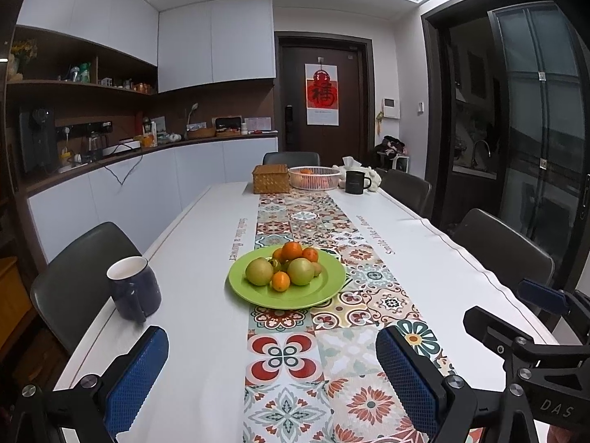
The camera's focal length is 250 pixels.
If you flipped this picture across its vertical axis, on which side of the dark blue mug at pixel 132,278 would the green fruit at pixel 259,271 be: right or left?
Left.

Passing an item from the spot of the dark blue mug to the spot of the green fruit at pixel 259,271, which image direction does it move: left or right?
Right.

